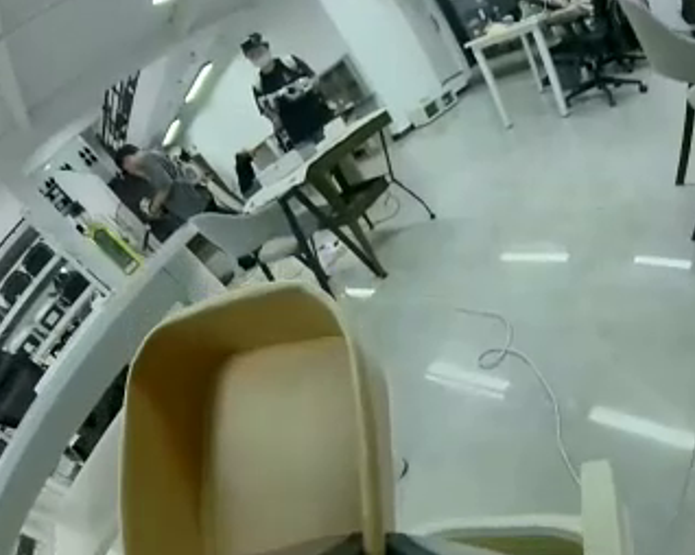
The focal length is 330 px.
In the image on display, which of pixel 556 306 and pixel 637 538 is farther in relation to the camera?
pixel 556 306

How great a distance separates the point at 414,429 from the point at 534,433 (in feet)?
1.200

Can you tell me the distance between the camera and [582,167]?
64.48 inches

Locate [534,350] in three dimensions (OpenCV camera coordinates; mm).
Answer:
(573, 201, 906)

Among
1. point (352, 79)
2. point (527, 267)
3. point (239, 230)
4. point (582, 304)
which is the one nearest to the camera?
point (582, 304)

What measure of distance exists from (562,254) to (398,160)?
2749mm

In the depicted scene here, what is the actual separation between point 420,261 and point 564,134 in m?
1.542

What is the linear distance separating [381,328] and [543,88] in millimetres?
3694

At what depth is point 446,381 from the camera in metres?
1.002

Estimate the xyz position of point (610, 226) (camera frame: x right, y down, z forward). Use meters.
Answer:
(1.046, -0.268, 1.150)

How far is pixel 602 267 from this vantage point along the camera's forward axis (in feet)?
3.317

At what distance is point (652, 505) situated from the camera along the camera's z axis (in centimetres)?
40.9

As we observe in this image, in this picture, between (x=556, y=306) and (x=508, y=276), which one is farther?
(x=508, y=276)

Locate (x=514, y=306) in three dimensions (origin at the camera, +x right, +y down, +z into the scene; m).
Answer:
(0.594, 0.084, 1.102)

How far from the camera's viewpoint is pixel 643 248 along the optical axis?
970mm

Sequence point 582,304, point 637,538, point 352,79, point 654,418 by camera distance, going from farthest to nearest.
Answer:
point 352,79 > point 582,304 > point 654,418 > point 637,538

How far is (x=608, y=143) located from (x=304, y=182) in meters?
1.808

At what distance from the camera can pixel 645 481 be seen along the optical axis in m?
0.455

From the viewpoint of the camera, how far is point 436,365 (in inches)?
42.61

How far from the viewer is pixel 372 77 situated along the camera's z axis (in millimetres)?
4374

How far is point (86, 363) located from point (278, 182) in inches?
55.80

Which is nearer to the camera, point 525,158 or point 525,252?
point 525,252

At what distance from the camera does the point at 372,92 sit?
14.591ft
